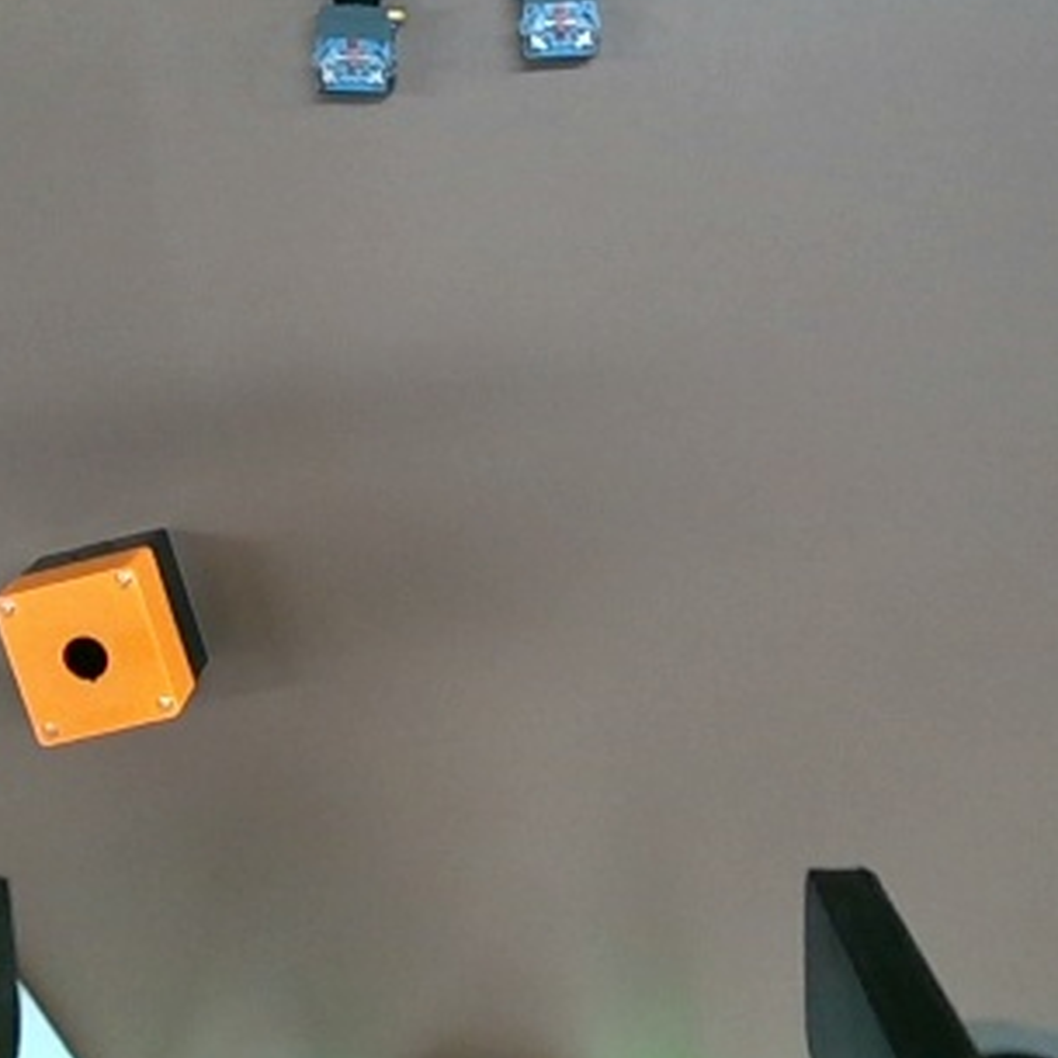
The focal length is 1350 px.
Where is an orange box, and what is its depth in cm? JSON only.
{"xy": [95, 626], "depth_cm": 63.3}
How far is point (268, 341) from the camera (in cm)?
66.8
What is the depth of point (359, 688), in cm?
70.6
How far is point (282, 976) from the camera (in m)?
0.74
